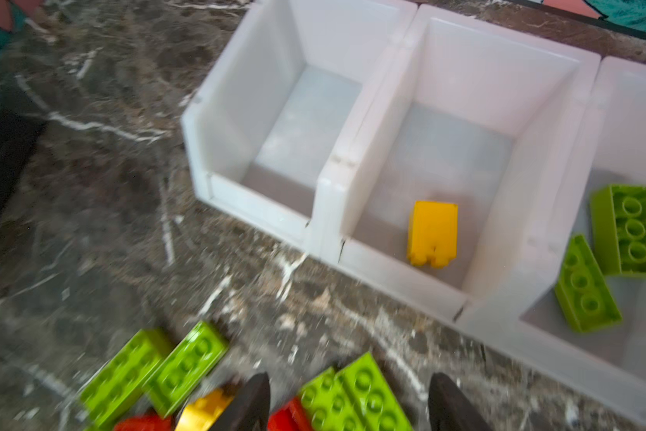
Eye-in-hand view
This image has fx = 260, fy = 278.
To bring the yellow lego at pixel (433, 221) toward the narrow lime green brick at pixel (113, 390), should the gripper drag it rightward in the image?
No
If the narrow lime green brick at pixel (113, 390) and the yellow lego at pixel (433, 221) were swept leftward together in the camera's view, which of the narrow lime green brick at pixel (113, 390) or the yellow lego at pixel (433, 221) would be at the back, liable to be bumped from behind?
The yellow lego
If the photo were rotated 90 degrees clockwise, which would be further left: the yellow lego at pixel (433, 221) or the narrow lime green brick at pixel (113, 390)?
The narrow lime green brick
